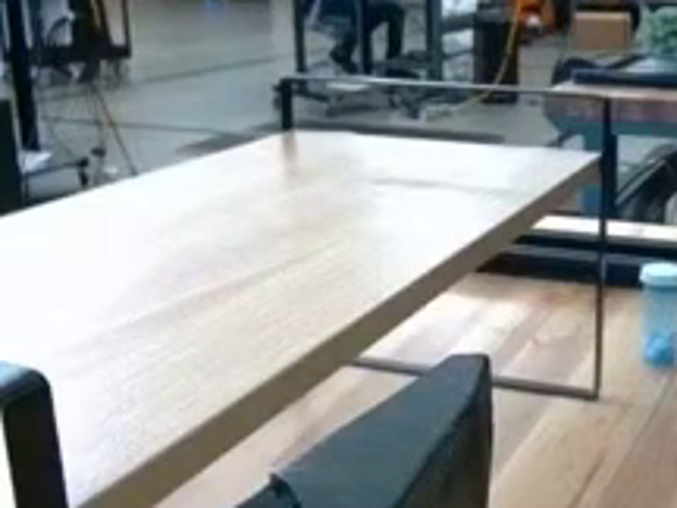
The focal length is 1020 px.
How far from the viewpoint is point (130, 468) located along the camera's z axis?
244 millimetres

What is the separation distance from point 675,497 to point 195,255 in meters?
0.252

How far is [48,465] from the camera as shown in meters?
0.212

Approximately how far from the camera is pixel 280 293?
353mm

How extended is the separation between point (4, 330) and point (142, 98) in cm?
405.7

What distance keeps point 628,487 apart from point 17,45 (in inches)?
148.34

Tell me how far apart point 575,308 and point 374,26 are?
11.719ft

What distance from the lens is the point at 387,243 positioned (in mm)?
398

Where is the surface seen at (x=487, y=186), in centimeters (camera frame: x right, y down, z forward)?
(7.1, -3.2, 48.3)

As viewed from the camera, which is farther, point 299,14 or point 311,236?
point 299,14

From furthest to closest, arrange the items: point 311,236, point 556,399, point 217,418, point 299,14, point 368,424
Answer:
point 299,14, point 556,399, point 311,236, point 217,418, point 368,424

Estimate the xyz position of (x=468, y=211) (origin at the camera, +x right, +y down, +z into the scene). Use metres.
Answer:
(0.056, -0.018, 0.440)

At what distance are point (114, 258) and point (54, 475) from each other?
19.1 centimetres

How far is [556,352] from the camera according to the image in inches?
25.58

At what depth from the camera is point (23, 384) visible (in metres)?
0.208

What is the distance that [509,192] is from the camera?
46.8 cm

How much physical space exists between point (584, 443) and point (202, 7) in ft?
14.343

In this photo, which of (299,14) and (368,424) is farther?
(299,14)

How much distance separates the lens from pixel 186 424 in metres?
0.263

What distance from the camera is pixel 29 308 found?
0.350 metres

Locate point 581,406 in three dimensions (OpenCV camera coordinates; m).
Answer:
(0.139, 0.088, 0.575)

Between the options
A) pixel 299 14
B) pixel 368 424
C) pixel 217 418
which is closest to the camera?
pixel 368 424
